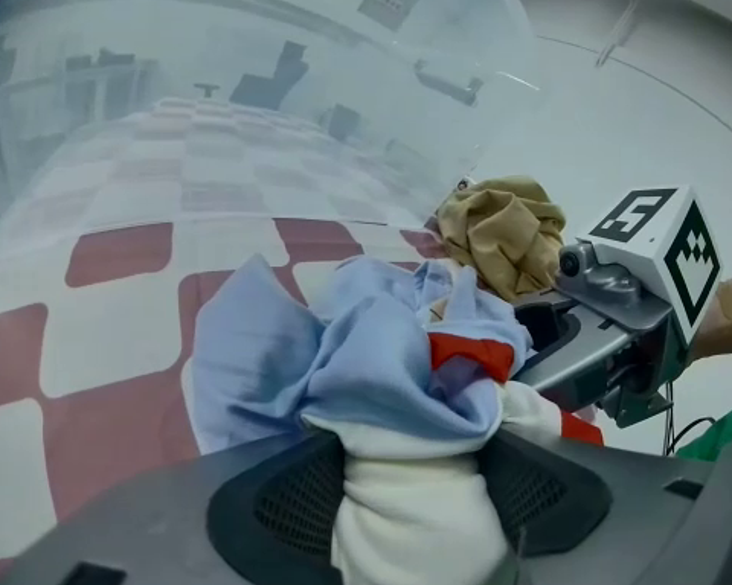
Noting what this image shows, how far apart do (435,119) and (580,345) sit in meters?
0.296

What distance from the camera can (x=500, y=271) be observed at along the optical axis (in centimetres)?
30.7

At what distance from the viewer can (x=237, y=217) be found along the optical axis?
0.215m

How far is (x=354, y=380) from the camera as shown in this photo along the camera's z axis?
7.5 centimetres

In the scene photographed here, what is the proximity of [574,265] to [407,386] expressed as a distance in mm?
152

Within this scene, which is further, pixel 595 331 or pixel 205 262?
pixel 205 262

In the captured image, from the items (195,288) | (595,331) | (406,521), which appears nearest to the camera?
(406,521)

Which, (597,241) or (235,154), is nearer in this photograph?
(597,241)

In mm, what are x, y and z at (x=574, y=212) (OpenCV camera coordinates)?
(1203, -519, 1012)

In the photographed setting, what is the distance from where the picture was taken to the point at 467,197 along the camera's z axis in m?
0.345

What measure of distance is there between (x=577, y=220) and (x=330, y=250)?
152.4cm

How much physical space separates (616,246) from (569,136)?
171.1cm

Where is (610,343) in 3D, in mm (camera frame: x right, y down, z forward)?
(121, 23, 75)

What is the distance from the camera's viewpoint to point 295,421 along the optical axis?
0.082 metres

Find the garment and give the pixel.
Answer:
(360, 352)

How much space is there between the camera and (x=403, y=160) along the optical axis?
294 mm

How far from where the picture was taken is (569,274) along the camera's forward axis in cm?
12.9

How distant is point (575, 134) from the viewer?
3.076ft
